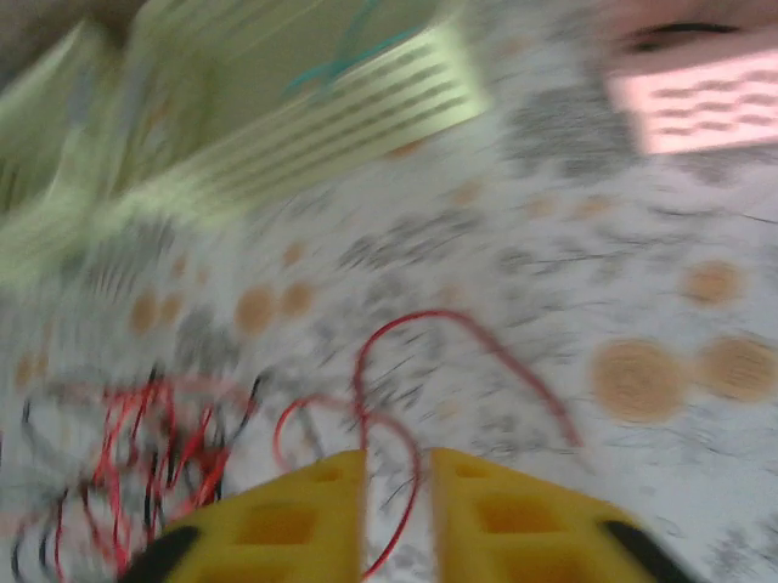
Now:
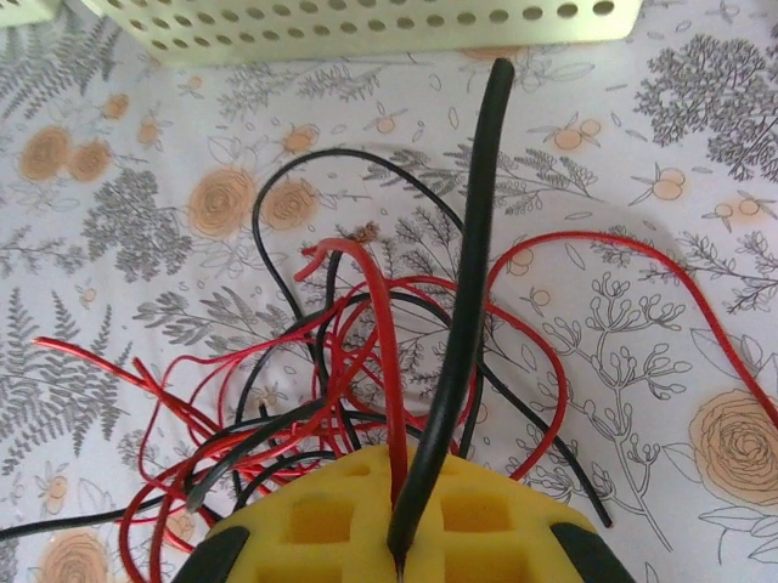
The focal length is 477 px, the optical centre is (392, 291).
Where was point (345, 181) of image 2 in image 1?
[328, 271]
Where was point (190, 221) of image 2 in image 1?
[237, 329]
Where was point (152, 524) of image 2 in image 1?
hidden
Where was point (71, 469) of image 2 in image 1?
hidden
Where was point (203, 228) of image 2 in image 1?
[247, 331]
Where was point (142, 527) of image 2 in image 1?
hidden
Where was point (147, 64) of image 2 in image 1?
[193, 231]
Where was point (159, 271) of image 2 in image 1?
[225, 371]
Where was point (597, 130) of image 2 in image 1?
[483, 181]
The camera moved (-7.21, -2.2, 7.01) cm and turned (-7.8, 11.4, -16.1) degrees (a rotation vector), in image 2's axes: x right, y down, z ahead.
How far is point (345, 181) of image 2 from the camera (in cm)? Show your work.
Same point in image 1: (328, 271)
Lens distortion: small
Without the rotation = (328, 271) rotated by (7.8, -11.4, 16.1) degrees = (245, 171)
Disparity in x = 245 − 345 = -100 px
Pixels from centre = 245 − 392 = -147 px
Depth = (focal length × move right − pixels from centre × move ahead) / disparity = (477 × (-7.21) − (-147) × 7.01) / (-100) = (-3439.17 − (-1030.47)) / (-100) = -2408.7 / (-100) = 24.1 cm
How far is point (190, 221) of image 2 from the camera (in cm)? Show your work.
Same point in image 1: (237, 329)
Lens distortion: small
Without the rotation = (237, 329) rotated by (7.8, -11.4, 16.1) degrees = (128, 202)
Disparity in x = 128 − 190 = -62 px
Pixels from centre = 128 − 392 = -264 px
Depth = (focal length × move right − pixels from centre × move ahead) / disparity = (477 × (-7.21) − (-264) × 7.01) / (-62) = (-3439.17 − (-1850.64)) / (-62) = -1588.53 / (-62) = 25.6 cm
